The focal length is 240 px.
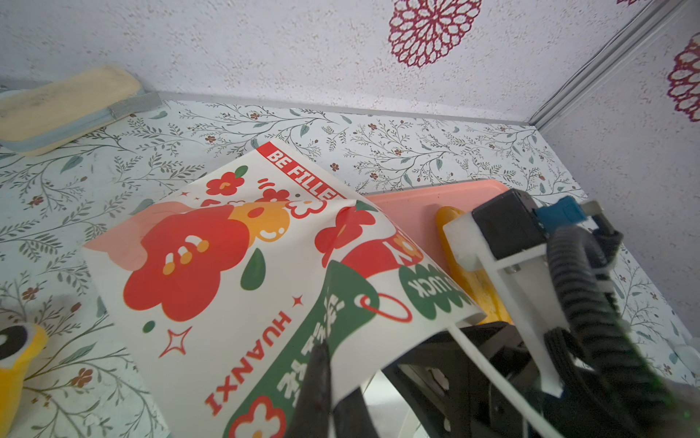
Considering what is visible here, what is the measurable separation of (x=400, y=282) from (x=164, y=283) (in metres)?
0.13

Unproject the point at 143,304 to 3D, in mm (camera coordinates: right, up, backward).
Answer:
(-100, -44, -133)

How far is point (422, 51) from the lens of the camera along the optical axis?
1.625 feet

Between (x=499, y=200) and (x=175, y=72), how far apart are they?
530 millimetres

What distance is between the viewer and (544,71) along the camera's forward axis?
58.9 centimetres

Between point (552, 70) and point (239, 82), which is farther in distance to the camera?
point (552, 70)

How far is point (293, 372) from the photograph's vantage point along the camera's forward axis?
9.3 centimetres

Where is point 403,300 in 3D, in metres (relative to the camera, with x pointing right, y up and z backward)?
(0.029, -0.031, -0.098)

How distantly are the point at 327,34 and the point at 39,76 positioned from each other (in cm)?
47.8

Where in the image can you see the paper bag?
(212, 273)

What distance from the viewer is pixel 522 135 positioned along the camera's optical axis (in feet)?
2.08

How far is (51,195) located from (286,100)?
391 mm

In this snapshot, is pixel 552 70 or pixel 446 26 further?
pixel 552 70

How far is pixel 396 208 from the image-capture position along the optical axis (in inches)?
16.55

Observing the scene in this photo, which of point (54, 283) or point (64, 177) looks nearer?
point (54, 283)

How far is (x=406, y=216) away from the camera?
16.39 inches

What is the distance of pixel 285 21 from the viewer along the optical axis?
0.41 meters

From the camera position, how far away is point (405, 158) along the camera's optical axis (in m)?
0.49
